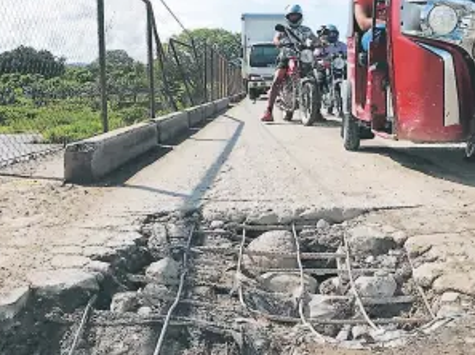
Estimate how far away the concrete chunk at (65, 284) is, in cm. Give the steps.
Endpoints: (30, 286), (98, 280)
Real size ≈ 32.4 cm
Size in pixels = √((98 - 30)² + (286 - 280)²) = 68 px
Focal length ≈ 670 px
Depth = focal length × real size / size in pixels = 670 × 32.4 / 68 = 319.2 cm
